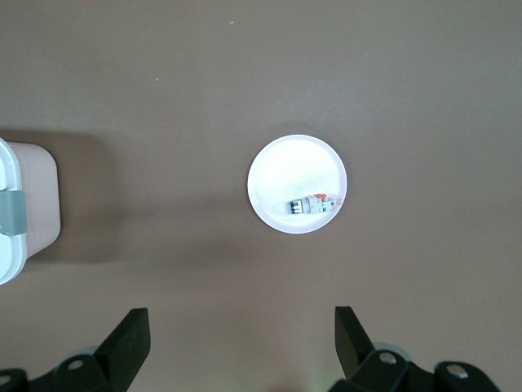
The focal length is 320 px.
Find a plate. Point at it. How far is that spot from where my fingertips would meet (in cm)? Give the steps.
Where the fingertips would meet: at (242, 312), depth ≈ 16.4 cm
Plate: at (298, 167), depth ≈ 59.6 cm
Ahead = object depth - fingertip depth = 59.6 - 16.4 = 43.2 cm
Right of the fingertips ≈ 7.7 cm
Down from the fingertips ≈ -11.7 cm
Straight-line distance = √(ahead² + right² + down²) = √(43.2² + 7.7² + (-11.7)²) = 45.4 cm
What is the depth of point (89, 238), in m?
0.62
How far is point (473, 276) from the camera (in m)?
0.63
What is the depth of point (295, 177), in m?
0.60
